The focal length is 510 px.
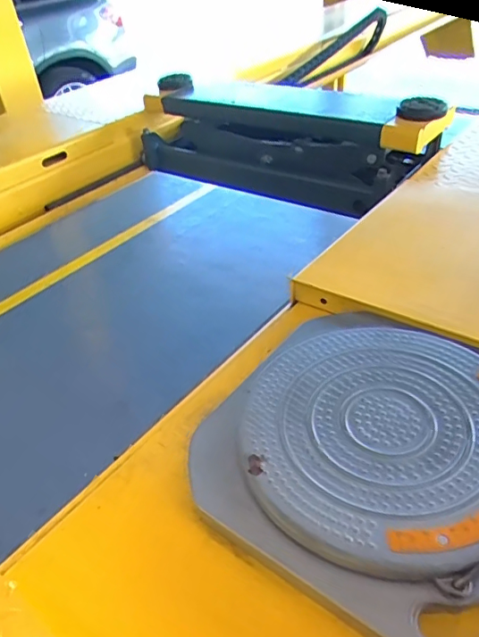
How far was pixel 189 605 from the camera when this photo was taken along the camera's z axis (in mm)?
493

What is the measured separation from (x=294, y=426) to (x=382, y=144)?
85.8cm

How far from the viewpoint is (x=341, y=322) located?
28.75 inches

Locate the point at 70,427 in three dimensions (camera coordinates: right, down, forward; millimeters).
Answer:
(-816, 527, 2456)

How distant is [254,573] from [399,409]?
23.9 cm

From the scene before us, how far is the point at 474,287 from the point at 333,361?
0.338m

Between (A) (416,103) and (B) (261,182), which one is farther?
(B) (261,182)

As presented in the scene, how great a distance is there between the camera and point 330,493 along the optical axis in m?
0.512

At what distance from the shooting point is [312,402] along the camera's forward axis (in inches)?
24.00

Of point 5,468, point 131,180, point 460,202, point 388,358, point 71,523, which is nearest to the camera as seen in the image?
point 71,523

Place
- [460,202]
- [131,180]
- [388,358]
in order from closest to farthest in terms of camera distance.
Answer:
1. [388,358]
2. [460,202]
3. [131,180]

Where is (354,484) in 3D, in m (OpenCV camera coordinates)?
(0.117, 0.169, 0.518)

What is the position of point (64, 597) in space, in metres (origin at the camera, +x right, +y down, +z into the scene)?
(-0.174, 0.279, 0.509)

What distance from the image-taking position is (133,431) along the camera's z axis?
8.433ft

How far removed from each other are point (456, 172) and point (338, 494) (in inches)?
30.27

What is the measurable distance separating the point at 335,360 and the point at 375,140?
2.373 feet

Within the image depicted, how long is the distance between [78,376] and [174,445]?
2.029 meters

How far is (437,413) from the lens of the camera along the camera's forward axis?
0.581m

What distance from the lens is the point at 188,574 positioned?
0.515m

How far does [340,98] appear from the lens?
1392 millimetres

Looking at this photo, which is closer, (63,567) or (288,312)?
(63,567)

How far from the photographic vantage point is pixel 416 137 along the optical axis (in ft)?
3.809
